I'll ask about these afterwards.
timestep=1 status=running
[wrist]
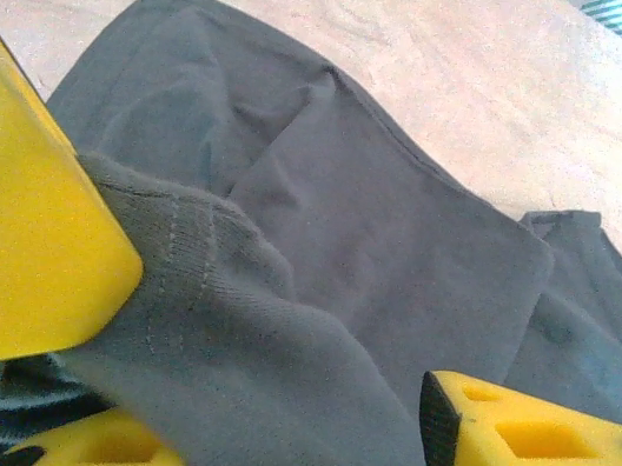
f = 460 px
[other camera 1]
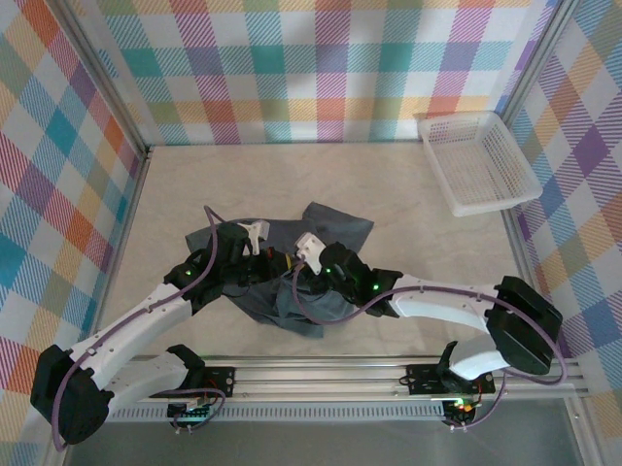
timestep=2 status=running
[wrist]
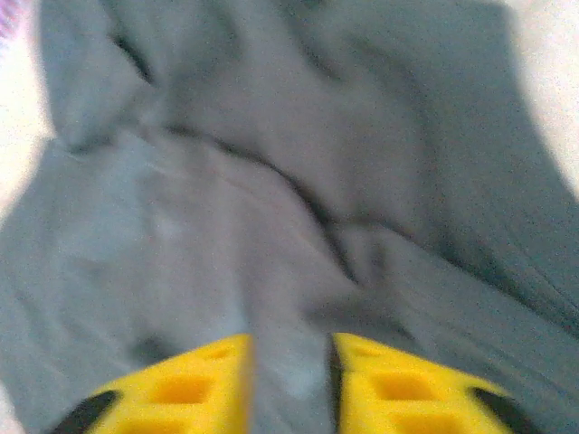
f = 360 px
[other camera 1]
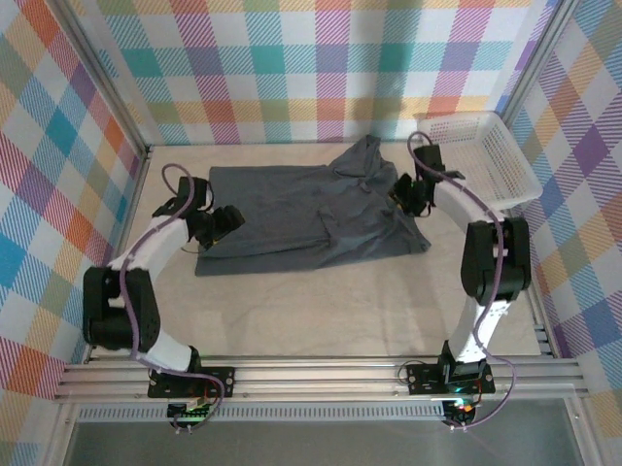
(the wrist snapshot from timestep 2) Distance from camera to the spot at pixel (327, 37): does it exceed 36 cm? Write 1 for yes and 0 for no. 0
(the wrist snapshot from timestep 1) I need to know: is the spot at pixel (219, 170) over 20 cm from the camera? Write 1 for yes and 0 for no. 1
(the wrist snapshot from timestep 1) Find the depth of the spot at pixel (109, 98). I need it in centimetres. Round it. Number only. 31
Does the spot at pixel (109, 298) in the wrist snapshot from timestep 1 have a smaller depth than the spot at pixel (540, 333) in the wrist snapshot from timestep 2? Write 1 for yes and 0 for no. 1
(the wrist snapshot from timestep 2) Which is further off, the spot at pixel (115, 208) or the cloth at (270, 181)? spot at pixel (115, 208)
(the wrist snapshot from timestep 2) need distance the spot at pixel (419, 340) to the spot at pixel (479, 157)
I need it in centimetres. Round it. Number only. 8
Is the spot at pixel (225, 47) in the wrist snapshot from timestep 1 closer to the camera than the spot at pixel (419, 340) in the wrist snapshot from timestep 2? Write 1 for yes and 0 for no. 0
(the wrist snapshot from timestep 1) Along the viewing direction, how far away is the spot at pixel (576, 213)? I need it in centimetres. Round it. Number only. 31
